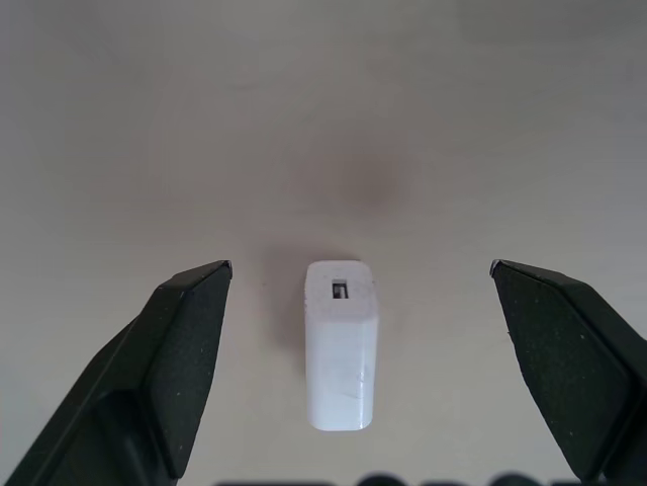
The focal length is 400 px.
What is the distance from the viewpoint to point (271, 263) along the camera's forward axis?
0.487 ft

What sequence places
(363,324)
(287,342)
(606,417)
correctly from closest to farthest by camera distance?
(606,417)
(363,324)
(287,342)

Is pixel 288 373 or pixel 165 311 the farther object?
pixel 288 373

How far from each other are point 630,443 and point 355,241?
0.096m

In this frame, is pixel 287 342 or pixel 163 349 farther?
pixel 287 342

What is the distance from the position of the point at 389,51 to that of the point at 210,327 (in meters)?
0.091

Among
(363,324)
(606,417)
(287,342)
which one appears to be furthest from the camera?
(287,342)

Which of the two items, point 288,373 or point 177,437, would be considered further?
point 288,373

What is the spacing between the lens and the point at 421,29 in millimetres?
114

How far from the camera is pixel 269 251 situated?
0.481ft

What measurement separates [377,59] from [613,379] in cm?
9.8

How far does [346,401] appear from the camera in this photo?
0.432 feet

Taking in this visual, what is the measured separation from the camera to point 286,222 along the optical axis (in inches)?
5.58

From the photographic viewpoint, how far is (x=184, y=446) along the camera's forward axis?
70mm

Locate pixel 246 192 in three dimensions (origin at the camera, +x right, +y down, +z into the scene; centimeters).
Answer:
(-2.6, -1.7, 13.7)

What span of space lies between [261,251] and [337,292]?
0.035 m

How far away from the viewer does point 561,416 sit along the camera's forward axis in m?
0.074

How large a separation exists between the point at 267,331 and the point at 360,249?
5.0cm

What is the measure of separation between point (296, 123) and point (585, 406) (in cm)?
10.3

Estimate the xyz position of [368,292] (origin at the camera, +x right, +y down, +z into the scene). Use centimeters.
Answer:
(1.4, 1.5, 12.8)

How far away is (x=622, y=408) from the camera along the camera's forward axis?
0.198 ft

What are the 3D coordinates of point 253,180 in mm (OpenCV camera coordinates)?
(-24, -21, 136)

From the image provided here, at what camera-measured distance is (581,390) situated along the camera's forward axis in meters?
0.068
